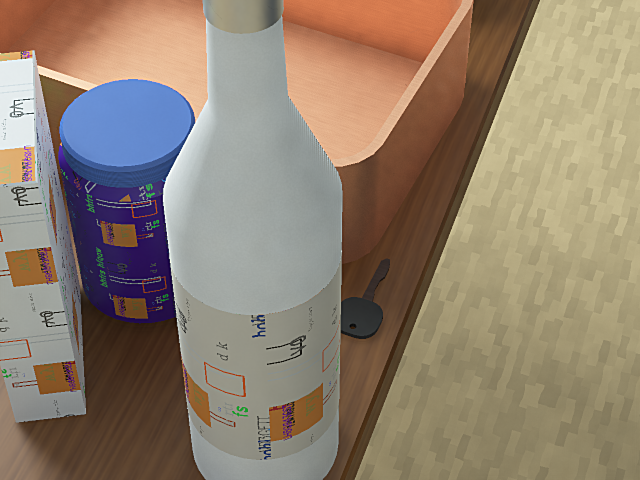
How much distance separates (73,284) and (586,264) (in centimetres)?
111.4

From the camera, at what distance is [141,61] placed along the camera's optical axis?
3.071 ft

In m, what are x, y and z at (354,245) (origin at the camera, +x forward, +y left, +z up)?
(0.812, -0.020, -0.003)

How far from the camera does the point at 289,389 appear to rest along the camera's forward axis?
64.5 cm

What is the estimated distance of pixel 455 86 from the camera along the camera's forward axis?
0.882 meters

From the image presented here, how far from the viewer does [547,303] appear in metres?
1.731

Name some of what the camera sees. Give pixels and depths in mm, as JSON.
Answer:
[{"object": "jar", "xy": [123, 193], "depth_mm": 711}, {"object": "box", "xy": [35, 258], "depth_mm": 655}]

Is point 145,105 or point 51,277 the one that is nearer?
point 51,277

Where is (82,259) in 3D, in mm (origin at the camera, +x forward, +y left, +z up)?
(767, 129, -11)

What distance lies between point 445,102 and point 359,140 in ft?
0.193

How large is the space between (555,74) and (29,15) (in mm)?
1189

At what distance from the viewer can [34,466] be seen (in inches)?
28.63

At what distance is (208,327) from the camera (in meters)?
0.616

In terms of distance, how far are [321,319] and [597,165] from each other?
132.7 cm

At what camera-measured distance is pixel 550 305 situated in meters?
1.729

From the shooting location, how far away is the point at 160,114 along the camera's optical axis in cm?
72.5

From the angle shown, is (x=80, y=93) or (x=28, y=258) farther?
(x=80, y=93)

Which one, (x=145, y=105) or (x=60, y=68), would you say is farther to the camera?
(x=60, y=68)
